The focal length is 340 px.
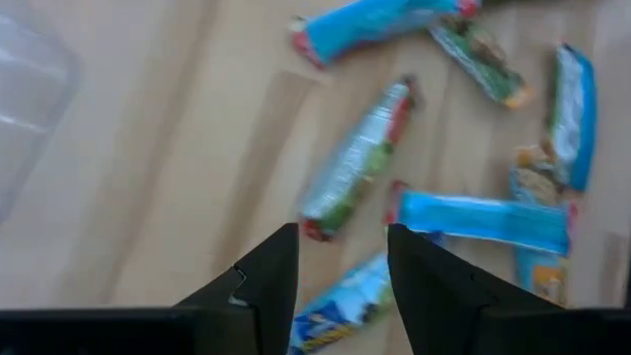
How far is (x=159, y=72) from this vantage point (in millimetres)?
229

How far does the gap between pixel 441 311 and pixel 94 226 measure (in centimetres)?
22.2

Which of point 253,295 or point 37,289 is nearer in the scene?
point 253,295

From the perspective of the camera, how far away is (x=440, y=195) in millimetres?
229

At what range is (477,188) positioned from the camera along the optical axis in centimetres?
25.6

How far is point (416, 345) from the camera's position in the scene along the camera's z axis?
0.271 feet

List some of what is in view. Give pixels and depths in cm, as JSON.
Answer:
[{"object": "green-silver bar", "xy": [356, 167], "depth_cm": 21.7}, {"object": "blue-white bar", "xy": [340, 299], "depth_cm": 21.1}]

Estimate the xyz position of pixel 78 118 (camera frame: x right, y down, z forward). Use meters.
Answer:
(-0.157, -0.039, 0.218)

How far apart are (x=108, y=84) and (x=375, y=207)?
20.3cm

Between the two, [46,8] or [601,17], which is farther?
[601,17]

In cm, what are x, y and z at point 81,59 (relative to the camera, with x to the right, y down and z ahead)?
(-15.8, -8.0, 22.2)

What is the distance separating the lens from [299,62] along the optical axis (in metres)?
0.244

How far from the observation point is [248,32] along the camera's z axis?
241 mm

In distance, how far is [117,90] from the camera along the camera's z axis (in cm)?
22.3

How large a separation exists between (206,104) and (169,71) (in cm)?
3.4

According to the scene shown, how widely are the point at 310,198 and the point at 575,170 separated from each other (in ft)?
0.666

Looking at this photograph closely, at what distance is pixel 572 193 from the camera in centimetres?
25.7

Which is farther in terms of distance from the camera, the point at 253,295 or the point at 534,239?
the point at 534,239
